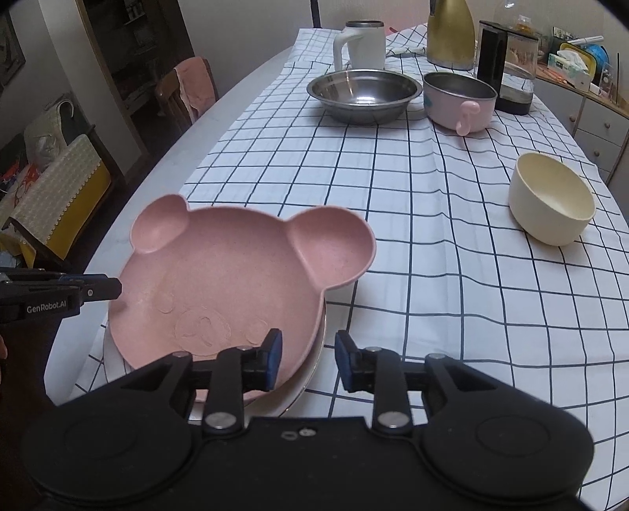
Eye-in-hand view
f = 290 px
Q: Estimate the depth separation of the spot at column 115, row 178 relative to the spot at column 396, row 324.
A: Along the optical axis, the spot at column 115, row 178 lies beyond the spot at column 396, row 324 by 143.0 cm.
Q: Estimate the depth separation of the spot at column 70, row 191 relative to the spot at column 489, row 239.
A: Along the optical axis, the spot at column 70, row 191 lies beyond the spot at column 489, row 239 by 103.1 cm.
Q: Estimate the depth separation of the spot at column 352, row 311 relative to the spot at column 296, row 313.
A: Along the optical axis, the spot at column 352, row 311 lies beyond the spot at column 296, row 313 by 5.0 cm.
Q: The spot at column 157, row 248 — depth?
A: The camera sees the spot at column 157, row 248 at a depth of 22.8 cm.
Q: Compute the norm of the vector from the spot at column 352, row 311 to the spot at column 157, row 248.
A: A string stretched from the spot at column 352, row 311 to the spot at column 157, row 248 would measure 17.6 cm.
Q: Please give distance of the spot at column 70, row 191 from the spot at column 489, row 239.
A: Going straight from the spot at column 70, row 191 to the spot at column 489, row 239 covers 198.3 cm.
